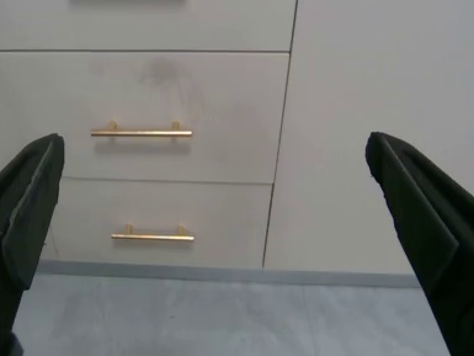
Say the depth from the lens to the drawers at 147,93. Approx. 58.7 cm
